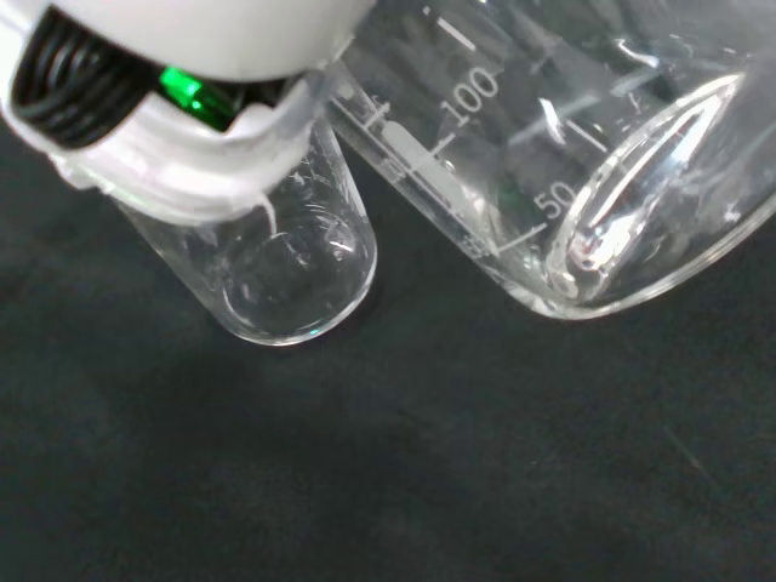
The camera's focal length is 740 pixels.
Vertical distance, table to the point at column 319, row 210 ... 2.1cm
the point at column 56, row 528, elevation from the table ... 0.0cm
